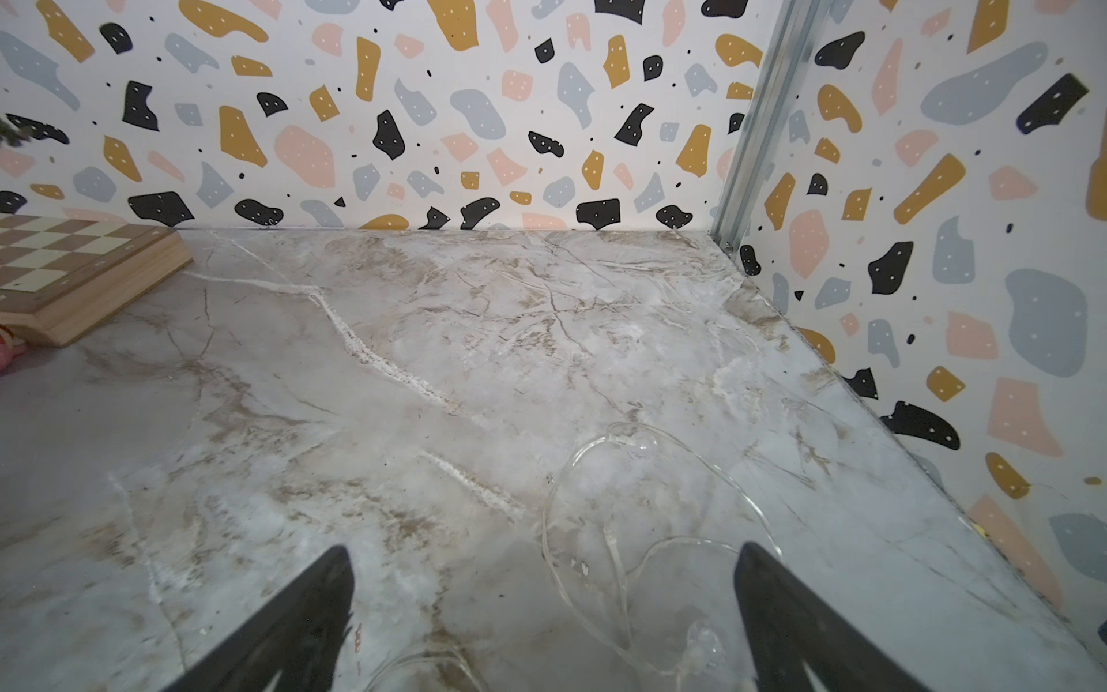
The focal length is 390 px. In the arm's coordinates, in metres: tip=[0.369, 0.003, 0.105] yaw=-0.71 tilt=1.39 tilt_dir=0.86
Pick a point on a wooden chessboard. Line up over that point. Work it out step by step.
Wooden chessboard: at (101, 272)
Spot straight below the gripper: (532, 685)
Gap right in the picture ≈ -0.328 m
Gap up in the picture ≈ 0.206 m
Picture right, in the arm's axes = (cos(yaw), sin(yaw)) = (cos(-0.71), sin(-0.71)) = (0.758, -0.652)
Picture up, in the arm's axes = (-sin(yaw), cos(yaw)) = (0.652, 0.758)
Move = gap right × picture right + gap up × picture up = -0.328 × (0.758, -0.652) + 0.206 × (0.652, 0.758) = (-0.114, 0.370) m
Goal = tip + move = (0.369, 0.003) + (-0.114, 0.370) = (0.255, 0.373) m
Distance to move = √((-0.114)² + 0.370²) = 0.387 m
Lined up before moving (within 0.02 m)? 0.387 ≥ 0.02, so no
